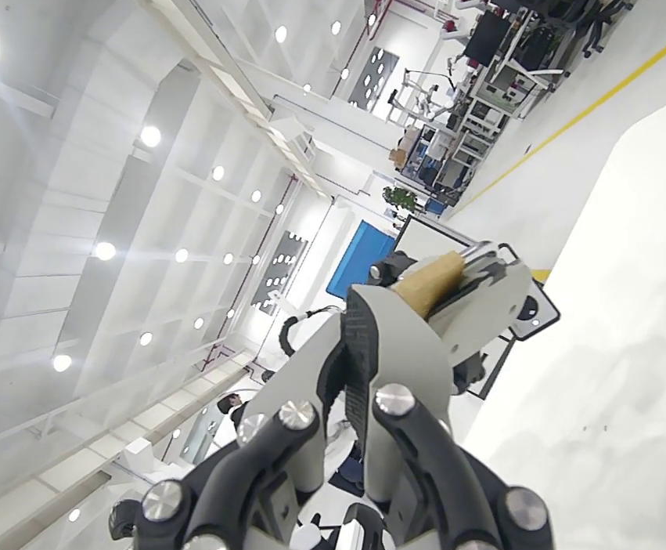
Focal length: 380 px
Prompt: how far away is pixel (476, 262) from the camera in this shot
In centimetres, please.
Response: 15.2 centimetres

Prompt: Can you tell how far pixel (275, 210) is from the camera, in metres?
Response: 6.471 metres

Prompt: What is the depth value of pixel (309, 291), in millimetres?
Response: 6359 millimetres

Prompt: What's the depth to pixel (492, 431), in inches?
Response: 17.3 inches

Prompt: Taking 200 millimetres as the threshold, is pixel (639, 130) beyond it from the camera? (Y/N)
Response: Y

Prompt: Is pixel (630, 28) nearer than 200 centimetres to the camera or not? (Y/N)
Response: N

